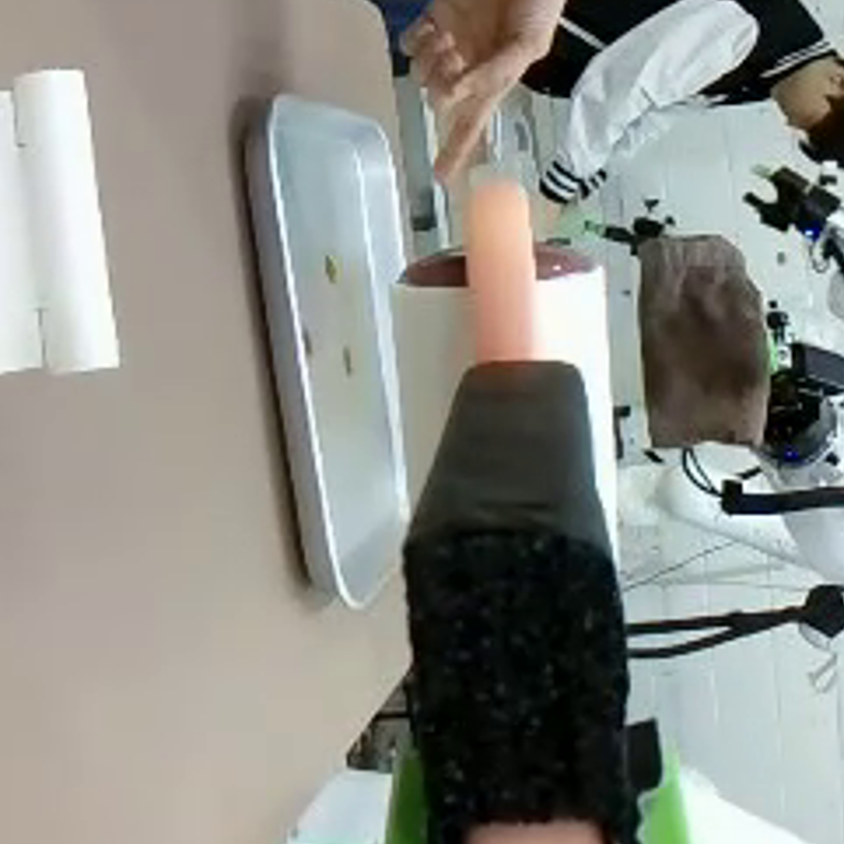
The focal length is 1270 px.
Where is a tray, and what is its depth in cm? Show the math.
Pixel: (320, 166)
Endpoints: (316, 107), (361, 606)
Size in the image = √((361 − 316)² + (606 − 107)²) = 501 px
Actual size ≈ 36.9 cm
Depth = focal length × actual size ÷ size in the image = 1270 × 36.9 ÷ 501 = 93.5 cm
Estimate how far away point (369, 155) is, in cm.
106.6
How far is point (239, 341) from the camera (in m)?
0.79
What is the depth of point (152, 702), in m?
0.63
